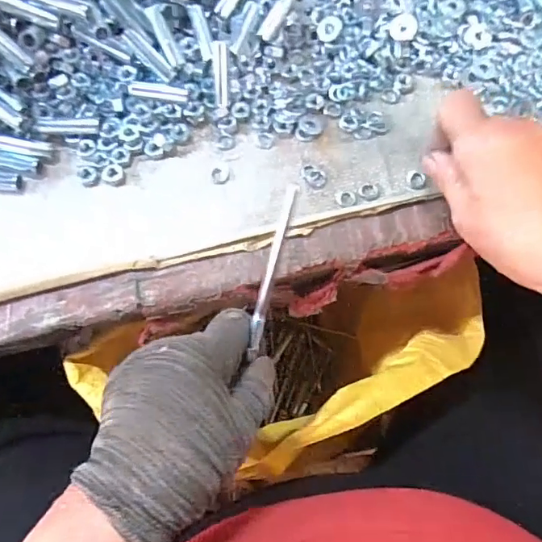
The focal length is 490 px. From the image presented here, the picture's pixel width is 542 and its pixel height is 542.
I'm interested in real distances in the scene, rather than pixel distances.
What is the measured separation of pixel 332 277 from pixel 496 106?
7.09 inches

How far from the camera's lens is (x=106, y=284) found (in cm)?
32.6

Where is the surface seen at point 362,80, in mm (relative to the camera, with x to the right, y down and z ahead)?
(68, -141, 361)

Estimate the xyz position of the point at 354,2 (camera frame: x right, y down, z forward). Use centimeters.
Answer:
(6.2, -20.1, 36.4)

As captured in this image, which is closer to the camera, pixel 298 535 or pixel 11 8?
pixel 298 535

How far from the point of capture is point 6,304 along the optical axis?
1.054ft

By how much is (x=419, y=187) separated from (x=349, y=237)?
62 millimetres

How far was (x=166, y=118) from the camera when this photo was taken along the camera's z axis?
0.35 meters

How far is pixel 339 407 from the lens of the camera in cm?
36.5

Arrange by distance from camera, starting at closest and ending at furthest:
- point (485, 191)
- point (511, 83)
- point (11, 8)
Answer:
point (485, 191) → point (11, 8) → point (511, 83)

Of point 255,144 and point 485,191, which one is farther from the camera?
point 255,144

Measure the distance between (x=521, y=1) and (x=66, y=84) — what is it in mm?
348

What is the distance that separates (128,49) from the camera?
34.3cm

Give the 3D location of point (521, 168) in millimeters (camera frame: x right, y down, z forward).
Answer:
(130, -53, 253)

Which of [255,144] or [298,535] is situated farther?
[255,144]

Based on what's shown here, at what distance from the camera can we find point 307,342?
26.26 inches

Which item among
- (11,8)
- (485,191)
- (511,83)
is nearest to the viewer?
(485,191)

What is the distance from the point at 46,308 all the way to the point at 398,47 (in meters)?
0.31

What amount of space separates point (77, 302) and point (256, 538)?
0.600ft

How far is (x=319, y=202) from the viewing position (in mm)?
342

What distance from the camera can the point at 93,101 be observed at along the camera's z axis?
347 millimetres

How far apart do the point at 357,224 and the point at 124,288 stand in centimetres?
16.5

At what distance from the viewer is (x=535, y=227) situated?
0.815ft
